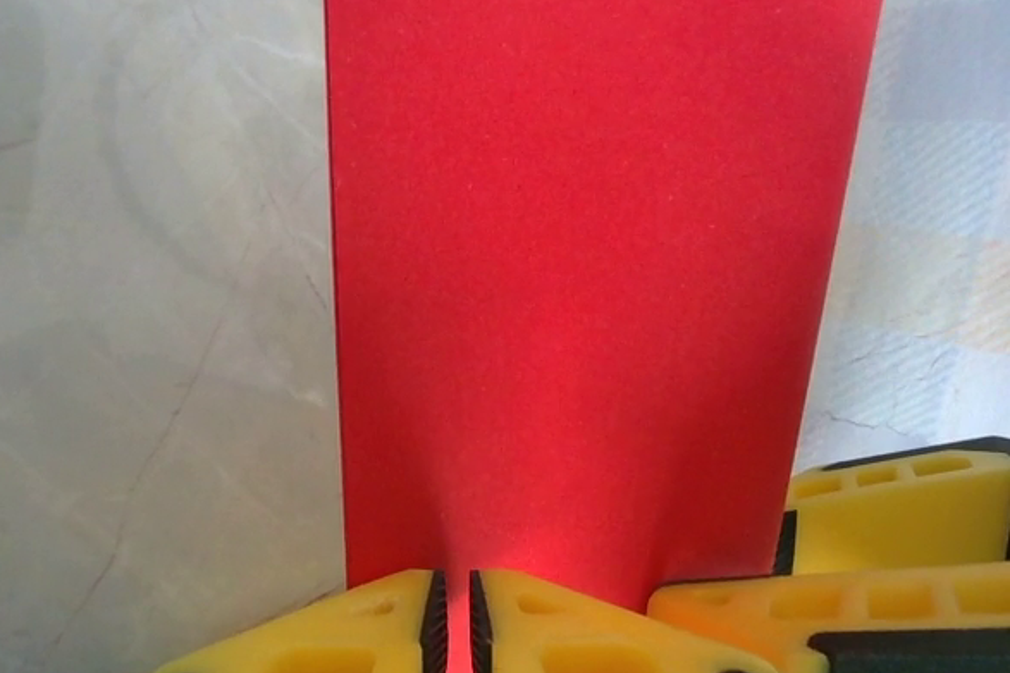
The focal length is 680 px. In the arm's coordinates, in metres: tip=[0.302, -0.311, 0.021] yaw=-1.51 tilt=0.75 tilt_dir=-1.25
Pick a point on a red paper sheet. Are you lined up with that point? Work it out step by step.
Red paper sheet: at (591, 133)
Going straight down, the gripper lands at: (450, 598)
Gap right in the image ≈ 0.022 m
Gap up in the image ≈ 0.062 m
Image right, in the arm's axes = (cos(yaw), sin(yaw)) = (cos(-1.51), sin(-1.51)) = (0.061, -0.998)
Image up, in the arm's axes = (-sin(yaw), cos(yaw)) = (0.998, 0.061)
Move = gap right × image right + gap up × image up = 0.022 × (0.061, -0.998) + 0.062 × (0.998, 0.061) = (0.063, -0.018) m
Target = tip + move = (0.302, -0.311) + (0.063, -0.018) = (0.365, -0.329) m
Length of the move = √(0.063² + (-0.018)²) = 0.066 m
Lined up (within 0.02 m)? 0.066 ≥ 0.02, so no
